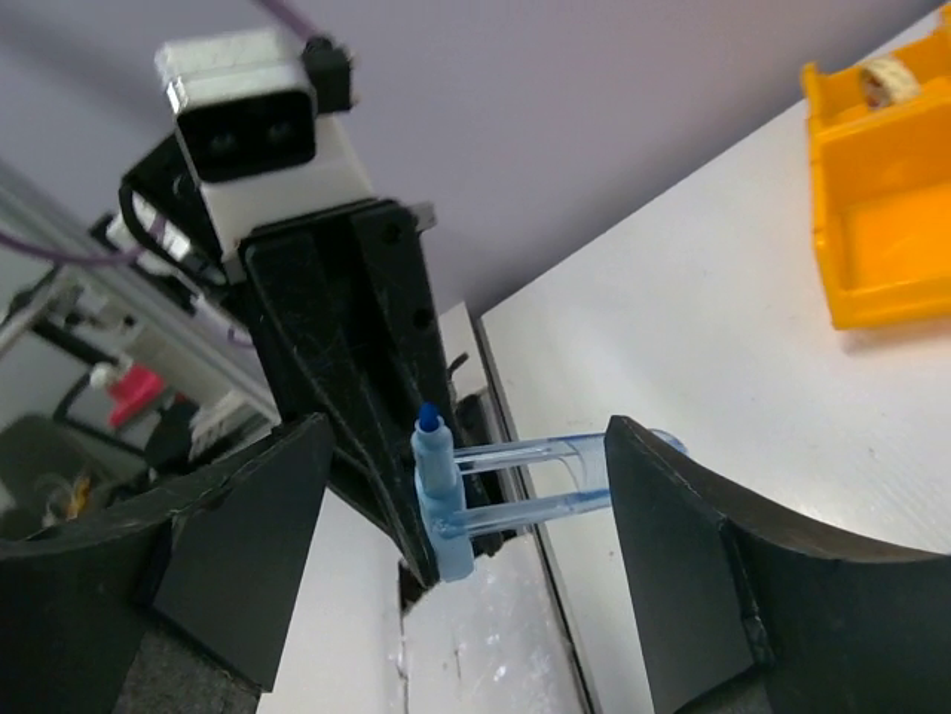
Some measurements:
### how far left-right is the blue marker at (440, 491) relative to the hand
left by 0.7 centimeters

